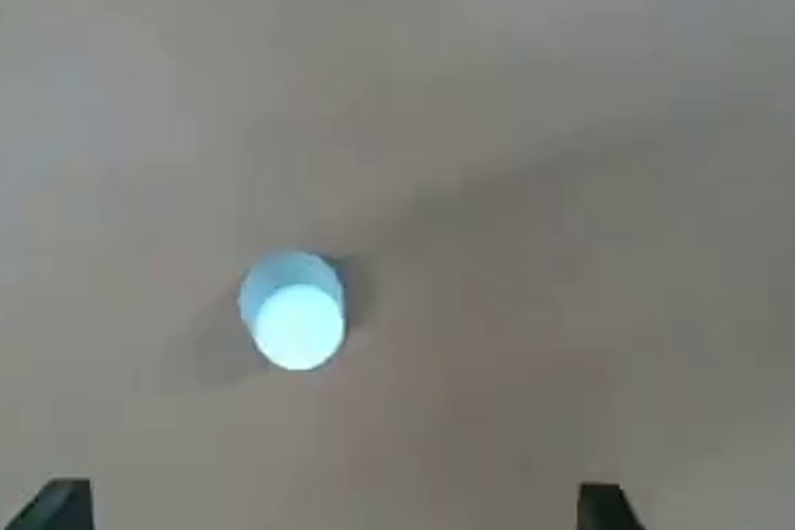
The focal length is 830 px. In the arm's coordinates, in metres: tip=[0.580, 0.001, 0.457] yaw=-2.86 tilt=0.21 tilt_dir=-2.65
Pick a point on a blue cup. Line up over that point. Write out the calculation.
Blue cup: pixel (293, 310)
Spot straight below the gripper: (256, 245)
Gap right in the picture ≈ 0.020 m
Gap up in the picture ≈ -0.034 m
Picture right, in the arm's axes = (cos(yaw), sin(yaw)) = (cos(-2.86), sin(-2.86)) = (-0.961, -0.278)
Picture up, in the arm's axes = (-sin(yaw), cos(yaw)) = (0.278, -0.961)
Move = gap right × picture right + gap up × picture up = 0.020 × (-0.961, -0.278) + (-0.034) × (0.278, -0.961) = (-0.029, 0.027) m
Goal = tip + move = (0.580, 0.001) + (-0.029, 0.027) = (0.551, 0.028) m
Length of the move = √((-0.029)² + 0.027²) = 0.040 m
Already lined up (within 0.02 m)? 0.040 ≥ 0.02, so no
